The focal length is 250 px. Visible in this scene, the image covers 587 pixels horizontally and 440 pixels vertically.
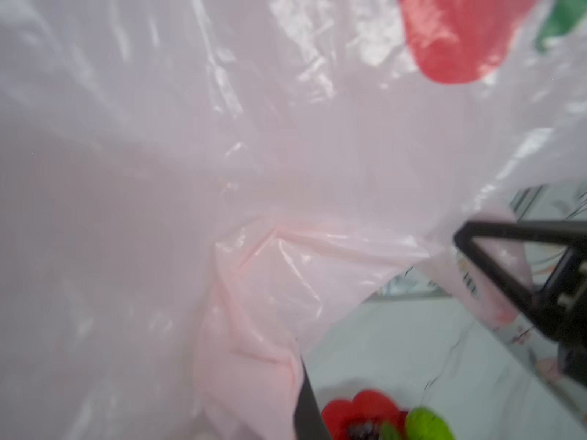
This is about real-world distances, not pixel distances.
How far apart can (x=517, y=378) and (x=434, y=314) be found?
19.9 cm

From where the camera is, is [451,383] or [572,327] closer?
[572,327]

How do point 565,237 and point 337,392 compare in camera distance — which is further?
point 337,392

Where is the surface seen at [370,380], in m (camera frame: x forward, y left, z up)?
(0.543, -0.163, -0.320)

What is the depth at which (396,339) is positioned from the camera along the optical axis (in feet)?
2.113

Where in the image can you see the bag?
[202, 152]

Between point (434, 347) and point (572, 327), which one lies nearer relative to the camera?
point (572, 327)

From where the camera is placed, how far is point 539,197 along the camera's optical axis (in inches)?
27.20

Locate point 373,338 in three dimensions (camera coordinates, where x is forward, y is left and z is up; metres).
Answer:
(0.631, -0.197, -0.276)

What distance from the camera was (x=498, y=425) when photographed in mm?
519

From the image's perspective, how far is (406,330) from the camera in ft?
2.203

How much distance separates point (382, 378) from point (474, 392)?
20.8 cm

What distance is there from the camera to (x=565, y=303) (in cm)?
15.1

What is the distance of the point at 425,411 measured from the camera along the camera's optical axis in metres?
0.418

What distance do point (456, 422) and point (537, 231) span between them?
1.750 feet

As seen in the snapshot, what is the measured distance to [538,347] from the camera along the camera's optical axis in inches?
27.22

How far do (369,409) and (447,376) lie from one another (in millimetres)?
255

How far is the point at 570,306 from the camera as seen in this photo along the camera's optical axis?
0.148 m
